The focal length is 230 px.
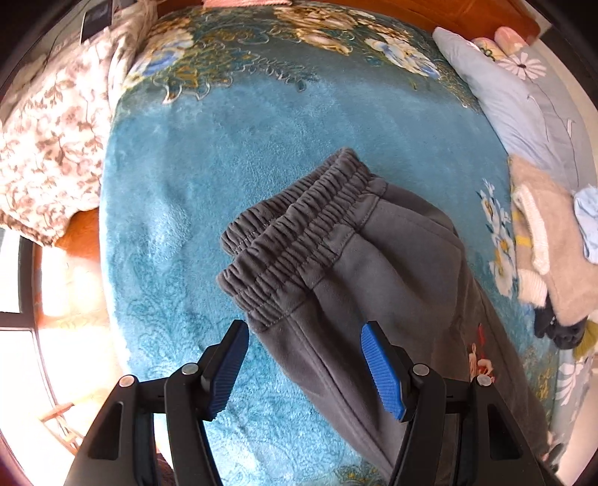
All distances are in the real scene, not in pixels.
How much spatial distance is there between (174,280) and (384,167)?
0.737 feet

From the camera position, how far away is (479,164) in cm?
27.0

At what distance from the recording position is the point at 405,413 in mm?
57

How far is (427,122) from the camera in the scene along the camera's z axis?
10.12 inches

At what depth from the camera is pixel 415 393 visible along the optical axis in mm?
63

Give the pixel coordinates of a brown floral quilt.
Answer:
(49, 131)

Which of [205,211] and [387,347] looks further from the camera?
[205,211]

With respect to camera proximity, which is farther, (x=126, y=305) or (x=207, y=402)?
(x=126, y=305)

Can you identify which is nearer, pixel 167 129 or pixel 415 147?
pixel 167 129

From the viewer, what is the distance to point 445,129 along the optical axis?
0.868 ft

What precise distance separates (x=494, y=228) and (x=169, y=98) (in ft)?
1.516

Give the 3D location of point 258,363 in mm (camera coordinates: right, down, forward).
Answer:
(-33, 78, 161)

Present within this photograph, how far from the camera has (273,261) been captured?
138mm

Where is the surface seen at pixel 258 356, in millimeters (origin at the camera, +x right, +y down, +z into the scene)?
(-33, 72, 162)

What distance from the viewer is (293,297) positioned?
0.446ft

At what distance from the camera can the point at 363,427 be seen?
0.115 metres

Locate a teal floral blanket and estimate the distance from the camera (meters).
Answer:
[209, 149], 0.182 meters

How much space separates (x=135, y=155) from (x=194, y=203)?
9.7cm

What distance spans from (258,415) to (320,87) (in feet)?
1.147
